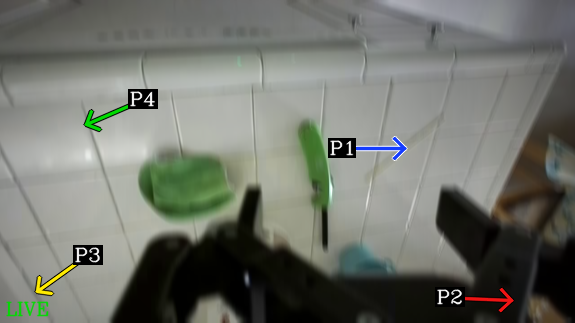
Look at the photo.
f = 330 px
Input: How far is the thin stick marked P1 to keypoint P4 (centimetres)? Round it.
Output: About 51 cm.
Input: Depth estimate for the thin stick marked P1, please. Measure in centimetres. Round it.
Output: About 61 cm.
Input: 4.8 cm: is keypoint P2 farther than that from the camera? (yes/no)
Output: Yes.
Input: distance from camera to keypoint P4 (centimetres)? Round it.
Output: About 44 cm.
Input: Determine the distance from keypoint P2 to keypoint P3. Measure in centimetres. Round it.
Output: About 71 cm.
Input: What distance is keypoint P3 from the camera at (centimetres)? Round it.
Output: About 56 cm.
